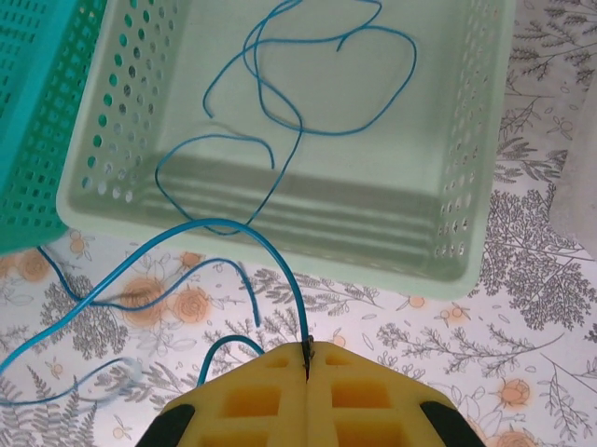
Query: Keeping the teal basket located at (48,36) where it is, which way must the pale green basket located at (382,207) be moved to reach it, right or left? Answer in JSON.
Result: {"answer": "left"}
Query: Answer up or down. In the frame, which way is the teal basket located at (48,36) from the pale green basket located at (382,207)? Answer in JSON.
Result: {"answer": "up"}
